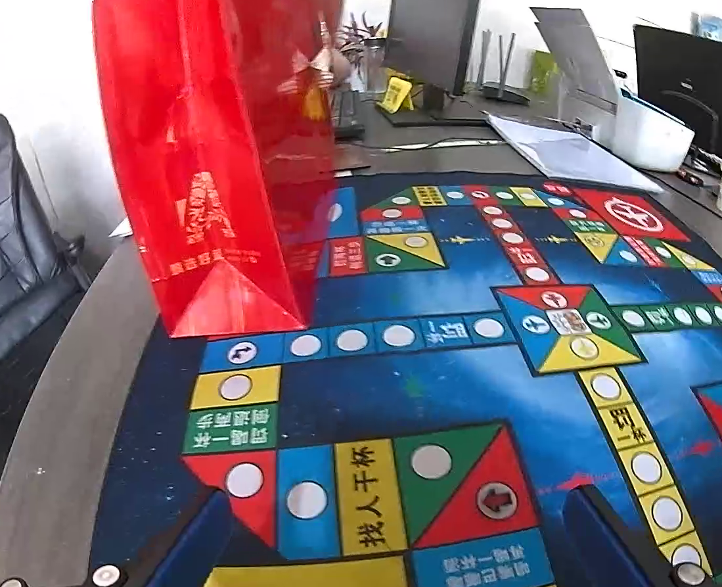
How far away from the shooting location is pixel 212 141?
0.200 metres

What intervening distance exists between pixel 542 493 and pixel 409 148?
1.724 ft

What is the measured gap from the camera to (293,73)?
0.797 feet

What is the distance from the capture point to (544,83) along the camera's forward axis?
3.980 ft

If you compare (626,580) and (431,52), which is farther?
(431,52)

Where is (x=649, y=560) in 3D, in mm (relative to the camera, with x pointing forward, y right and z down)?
(55, 61, 53)

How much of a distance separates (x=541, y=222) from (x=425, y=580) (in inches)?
13.86

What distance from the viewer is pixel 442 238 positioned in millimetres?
356

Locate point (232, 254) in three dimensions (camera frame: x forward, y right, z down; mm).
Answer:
(244, -80, -26)

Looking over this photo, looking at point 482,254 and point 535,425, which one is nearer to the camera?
point 535,425

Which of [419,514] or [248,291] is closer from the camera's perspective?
[419,514]

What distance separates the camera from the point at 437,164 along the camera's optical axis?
0.529 metres

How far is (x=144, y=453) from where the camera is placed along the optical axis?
0.196 m

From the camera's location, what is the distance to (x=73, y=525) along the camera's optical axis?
158mm

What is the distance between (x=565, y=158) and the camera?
1.843 feet

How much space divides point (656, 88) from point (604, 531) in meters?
1.238

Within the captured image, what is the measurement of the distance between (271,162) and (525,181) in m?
0.372
